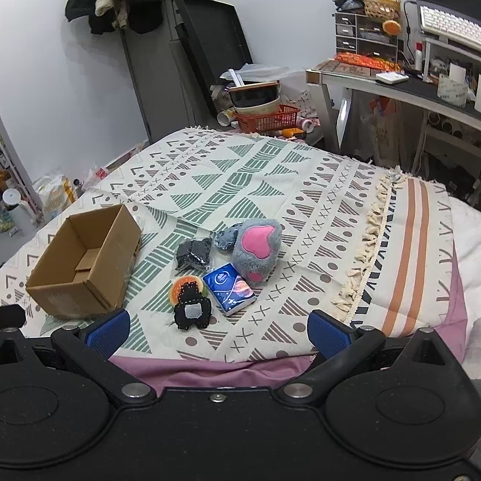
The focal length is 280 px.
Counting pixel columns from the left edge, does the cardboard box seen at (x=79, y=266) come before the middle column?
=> yes
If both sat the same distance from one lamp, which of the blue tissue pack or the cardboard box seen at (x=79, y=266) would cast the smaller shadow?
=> the blue tissue pack
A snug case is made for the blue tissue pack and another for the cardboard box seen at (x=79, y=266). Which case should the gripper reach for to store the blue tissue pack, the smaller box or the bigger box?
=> the smaller box
